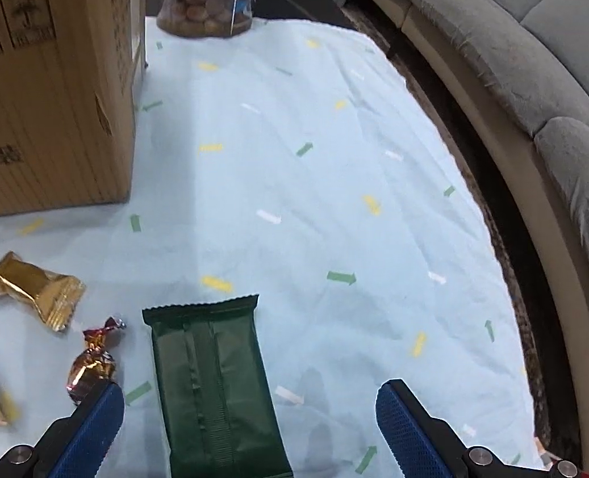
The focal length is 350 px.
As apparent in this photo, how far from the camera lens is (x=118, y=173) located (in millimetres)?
157

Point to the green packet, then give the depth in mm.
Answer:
(217, 396), 134 mm

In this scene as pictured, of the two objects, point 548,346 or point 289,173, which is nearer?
point 289,173

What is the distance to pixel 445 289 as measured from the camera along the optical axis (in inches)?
7.93

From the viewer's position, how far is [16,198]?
0.145 m

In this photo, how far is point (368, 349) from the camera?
0.170m

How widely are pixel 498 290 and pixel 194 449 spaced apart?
214 millimetres

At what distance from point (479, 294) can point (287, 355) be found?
0.450 ft

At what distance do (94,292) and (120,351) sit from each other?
0.109 ft

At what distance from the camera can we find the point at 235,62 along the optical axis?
271 millimetres

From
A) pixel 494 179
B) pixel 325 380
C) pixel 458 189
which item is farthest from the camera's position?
pixel 494 179

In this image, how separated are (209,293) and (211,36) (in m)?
0.253

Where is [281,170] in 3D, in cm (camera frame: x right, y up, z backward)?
(-0.8, 4.3, -21.5)

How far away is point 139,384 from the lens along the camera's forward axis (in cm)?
13.5

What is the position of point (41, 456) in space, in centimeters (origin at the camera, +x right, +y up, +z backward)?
(-5.8, -4.9, -5.3)

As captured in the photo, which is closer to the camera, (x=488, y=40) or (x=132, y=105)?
(x=132, y=105)

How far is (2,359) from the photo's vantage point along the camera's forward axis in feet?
0.390

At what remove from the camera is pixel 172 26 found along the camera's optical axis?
274mm

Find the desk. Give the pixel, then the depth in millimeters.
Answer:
[330,164], 229 millimeters
